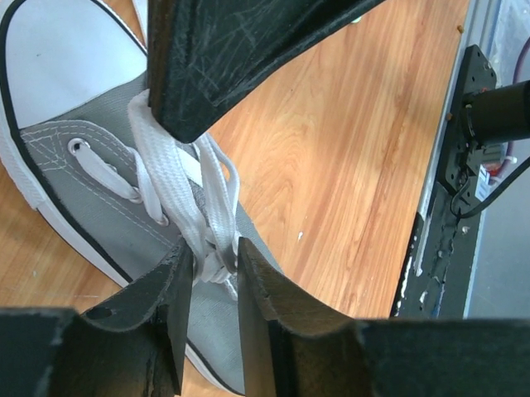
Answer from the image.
With only the camera's flash lighting them and equally reflective surfaces, which should I tell someone will look brighter, the sneaker or the metal cylinder @ (500, 112)? the sneaker
In the camera's view, would moving the gripper a little to the left bring it sideways nearer to the sneaker? yes
A guess about which side of the sneaker the metal cylinder @ (500, 112) is on turned out correct. Which side was guessed, right or left? right
Which way, right or left, should you tell someone standing in front of the camera and facing it to turn so the metal cylinder @ (500, 112) is straight ahead? left
Were the two exactly the same model, which would appear bigger in this gripper's view, the metal cylinder @ (500, 112) or the sneaker? the sneaker
